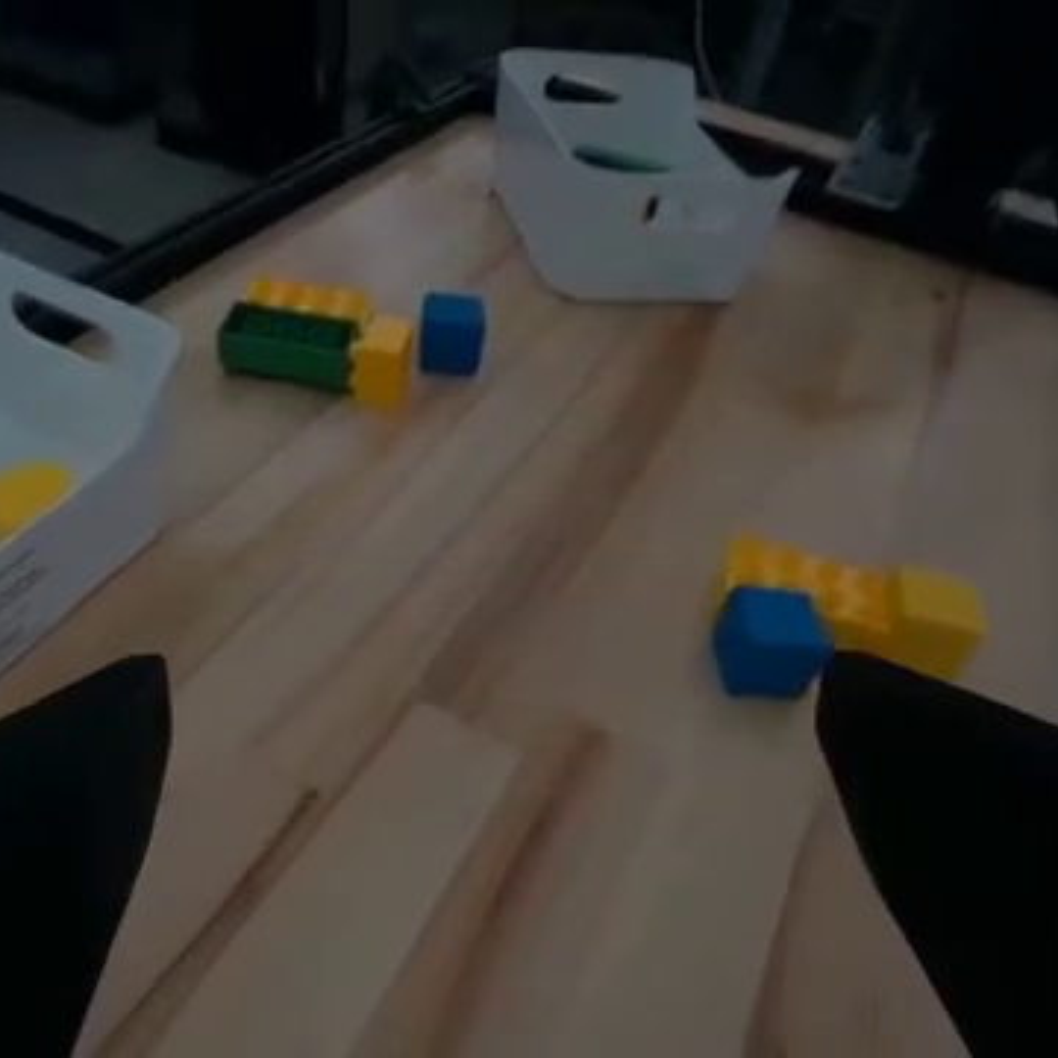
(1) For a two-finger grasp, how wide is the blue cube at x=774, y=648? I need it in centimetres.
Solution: About 4.2 centimetres, judging by the image.
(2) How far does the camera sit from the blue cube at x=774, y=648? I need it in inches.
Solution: It's 13.2 inches away.
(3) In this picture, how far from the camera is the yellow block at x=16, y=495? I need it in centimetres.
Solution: Roughly 34.0 centimetres from the viewpoint.
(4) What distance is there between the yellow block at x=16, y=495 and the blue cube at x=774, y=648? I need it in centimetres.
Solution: I'd say 27.5 centimetres.
